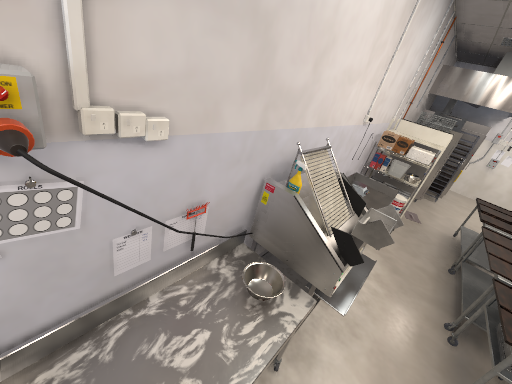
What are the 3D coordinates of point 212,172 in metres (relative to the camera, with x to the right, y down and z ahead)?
(-0.252, -0.113, 1.395)

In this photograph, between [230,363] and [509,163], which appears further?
[509,163]

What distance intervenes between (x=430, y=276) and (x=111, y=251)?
4.426 metres

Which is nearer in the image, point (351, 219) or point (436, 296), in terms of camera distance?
point (351, 219)

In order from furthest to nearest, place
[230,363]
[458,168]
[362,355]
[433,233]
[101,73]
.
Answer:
[458,168] → [433,233] → [362,355] → [230,363] → [101,73]

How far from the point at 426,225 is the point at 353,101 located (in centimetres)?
432.3

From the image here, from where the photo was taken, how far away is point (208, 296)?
5.015 feet

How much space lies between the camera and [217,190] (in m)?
1.510

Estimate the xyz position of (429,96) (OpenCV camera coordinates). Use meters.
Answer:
(4.896, -2.695, 6.796)

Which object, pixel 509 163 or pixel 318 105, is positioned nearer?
pixel 318 105

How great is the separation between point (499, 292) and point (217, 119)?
295.3 cm

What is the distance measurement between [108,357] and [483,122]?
10541 mm

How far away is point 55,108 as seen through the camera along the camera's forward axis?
2.377 feet

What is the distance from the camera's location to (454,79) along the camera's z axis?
232.88 inches

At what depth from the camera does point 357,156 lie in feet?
12.481

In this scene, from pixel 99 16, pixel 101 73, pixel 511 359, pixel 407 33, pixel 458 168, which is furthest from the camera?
pixel 458 168

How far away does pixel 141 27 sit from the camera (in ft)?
2.601

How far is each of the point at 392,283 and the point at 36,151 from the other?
398.2 cm

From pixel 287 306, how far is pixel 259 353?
37.5 centimetres

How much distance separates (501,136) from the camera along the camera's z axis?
730.0cm

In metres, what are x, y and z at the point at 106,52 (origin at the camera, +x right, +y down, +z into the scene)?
(-0.468, -0.437, 0.754)

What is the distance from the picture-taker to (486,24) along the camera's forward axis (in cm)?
427.4

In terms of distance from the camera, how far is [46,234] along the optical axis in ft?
2.851
